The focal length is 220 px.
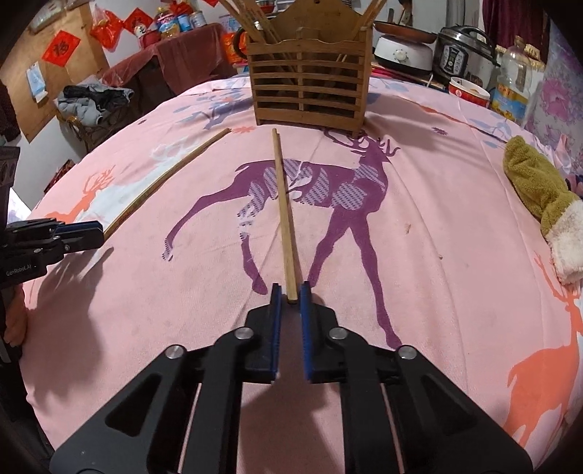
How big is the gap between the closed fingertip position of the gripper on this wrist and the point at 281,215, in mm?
60

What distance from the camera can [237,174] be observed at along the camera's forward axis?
0.658ft

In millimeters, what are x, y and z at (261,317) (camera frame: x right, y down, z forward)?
(-13, 35, 88)

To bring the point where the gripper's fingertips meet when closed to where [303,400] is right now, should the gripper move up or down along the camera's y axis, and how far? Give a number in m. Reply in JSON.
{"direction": "down", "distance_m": 0.045}

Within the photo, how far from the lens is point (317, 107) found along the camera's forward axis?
241 millimetres

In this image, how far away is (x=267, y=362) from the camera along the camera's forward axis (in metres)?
0.063

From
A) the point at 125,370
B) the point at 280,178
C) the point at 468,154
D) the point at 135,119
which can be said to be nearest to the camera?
the point at 125,370

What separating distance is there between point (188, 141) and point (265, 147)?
11.8 centimetres

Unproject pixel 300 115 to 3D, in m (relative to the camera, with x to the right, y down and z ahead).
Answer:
(0.011, -0.145, 0.250)

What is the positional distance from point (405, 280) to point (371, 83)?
456 millimetres

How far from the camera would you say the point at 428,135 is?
9.48 inches

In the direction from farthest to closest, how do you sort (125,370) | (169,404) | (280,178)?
(280,178) → (125,370) → (169,404)

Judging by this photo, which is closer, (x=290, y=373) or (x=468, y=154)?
(x=290, y=373)

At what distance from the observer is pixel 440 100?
0.328m

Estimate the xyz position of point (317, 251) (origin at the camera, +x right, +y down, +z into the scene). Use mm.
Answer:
(16, 11, 143)

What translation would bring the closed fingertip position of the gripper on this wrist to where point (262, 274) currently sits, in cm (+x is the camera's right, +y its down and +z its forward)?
(-1.9, -1.2, 0.6)

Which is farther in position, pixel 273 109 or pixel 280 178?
pixel 273 109

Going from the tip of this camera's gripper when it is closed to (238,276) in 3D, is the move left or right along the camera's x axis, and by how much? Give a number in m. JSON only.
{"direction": "left", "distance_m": 0.034}

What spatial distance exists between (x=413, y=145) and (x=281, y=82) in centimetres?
17.5

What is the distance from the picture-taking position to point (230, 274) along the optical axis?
5.36 inches

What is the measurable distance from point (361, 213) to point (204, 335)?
0.132 metres

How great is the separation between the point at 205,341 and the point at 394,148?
238 millimetres

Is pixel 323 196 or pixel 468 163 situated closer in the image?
pixel 323 196

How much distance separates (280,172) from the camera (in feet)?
0.633

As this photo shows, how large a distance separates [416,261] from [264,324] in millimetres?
104

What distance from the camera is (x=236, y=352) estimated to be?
64 millimetres

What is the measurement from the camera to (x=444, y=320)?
102 mm
